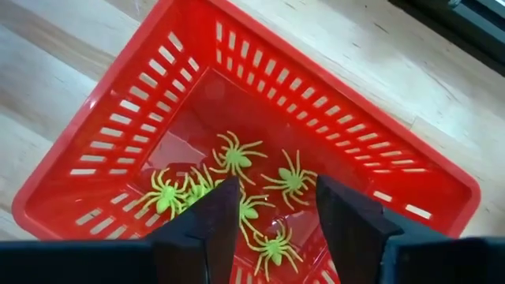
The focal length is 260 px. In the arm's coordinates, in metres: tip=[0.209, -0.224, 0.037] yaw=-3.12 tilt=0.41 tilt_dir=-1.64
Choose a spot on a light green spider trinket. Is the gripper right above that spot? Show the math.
Light green spider trinket: at (276, 248)
Going straight down, the gripper lands at: (272, 176)
Gap right in the image ≈ 0.002 m
Gap up in the image ≈ -0.043 m
Image right, in the arm's axes = (cos(yaw), sin(yaw)) = (cos(-3.12), sin(-3.12)) = (-1.000, -0.022)
Image up, in the arm's axes = (-sin(yaw), cos(yaw)) = (0.022, -1.000)
Move = gap right × image right + gap up × image up = 0.002 × (-1.000, -0.022) + (-0.043) × (0.022, -1.000) = (-0.003, 0.043) m
Goal = tip + move = (0.209, -0.224) + (-0.003, 0.043) = (0.206, -0.181) m
Length of the move = √((-0.003)² + 0.043²) = 0.043 m
Lined up (within 0.02 m)? 0.043 ≥ 0.02, so no
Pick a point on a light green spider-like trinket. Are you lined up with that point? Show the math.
Light green spider-like trinket: at (248, 213)
Going straight down, the gripper lands at: (272, 176)
Gap right in the image ≈ -0.014 m
Gap up in the image ≈ -0.022 m
Image right, in the arm's axes = (cos(yaw), sin(yaw)) = (cos(-3.12), sin(-3.12)) = (-1.000, -0.022)
Image up, in the arm's axes = (-sin(yaw), cos(yaw)) = (0.022, -1.000)
Move = gap right × image right + gap up × image up = -0.014 × (-1.000, -0.022) + (-0.022) × (0.022, -1.000) = (0.014, 0.022) m
Goal = tip + move = (0.209, -0.224) + (0.014, 0.022) = (0.223, -0.202) m
Length of the move = √(0.014² + 0.022²) = 0.026 m
Lined up (within 0.02 m)? 0.026 ≥ 0.02, so no
